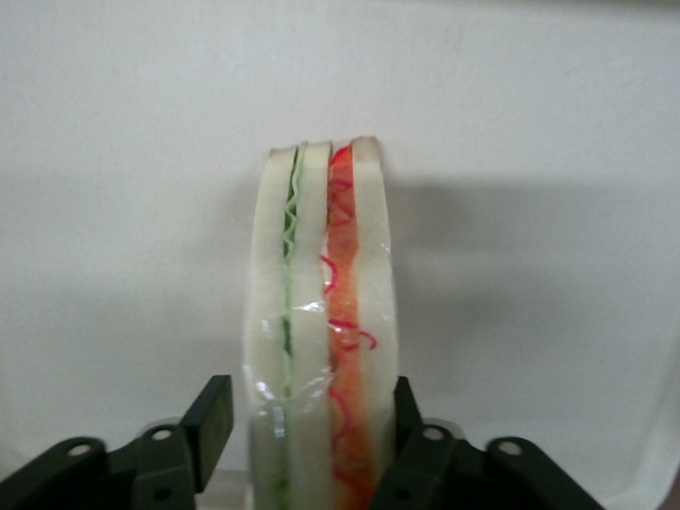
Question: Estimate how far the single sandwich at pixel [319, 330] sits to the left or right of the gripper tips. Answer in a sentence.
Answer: To be in line with the single sandwich at pixel [319, 330], the fingertips should slide 0.2 inches right.

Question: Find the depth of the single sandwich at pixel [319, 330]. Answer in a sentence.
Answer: From the lens, the single sandwich at pixel [319, 330] is about 4.8 inches away.

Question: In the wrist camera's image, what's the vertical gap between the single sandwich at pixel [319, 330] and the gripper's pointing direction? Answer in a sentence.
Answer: In the gripper frame, the vertical correction needed to align with the single sandwich at pixel [319, 330] is 1.5 inches up.

